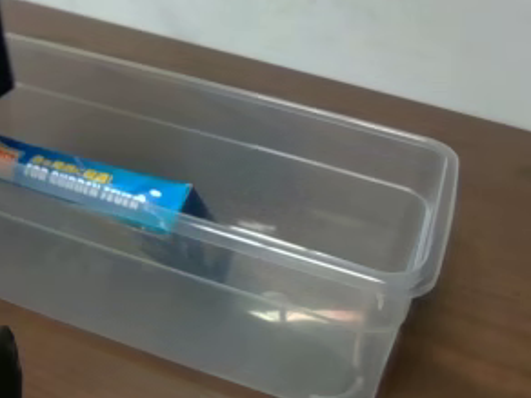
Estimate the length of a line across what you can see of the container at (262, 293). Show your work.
True span ≈ 15.1 cm
Edge pixels: (85, 327), (154, 69)
Apparent span = √((154 − 85)² + (327 − 69)²) = 267 px
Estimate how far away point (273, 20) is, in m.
0.635
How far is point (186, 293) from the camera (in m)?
0.261
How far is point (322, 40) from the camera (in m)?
0.627
